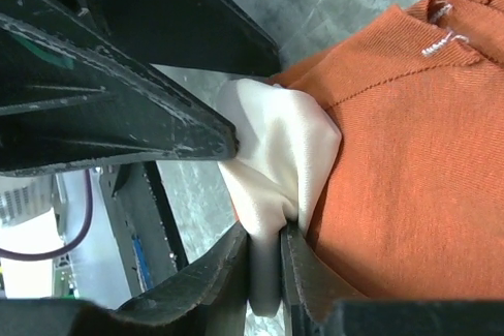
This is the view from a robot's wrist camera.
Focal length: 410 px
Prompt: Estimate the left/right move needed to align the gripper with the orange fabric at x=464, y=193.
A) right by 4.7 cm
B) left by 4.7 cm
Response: A

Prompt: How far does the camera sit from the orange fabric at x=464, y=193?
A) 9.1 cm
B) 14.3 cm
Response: A

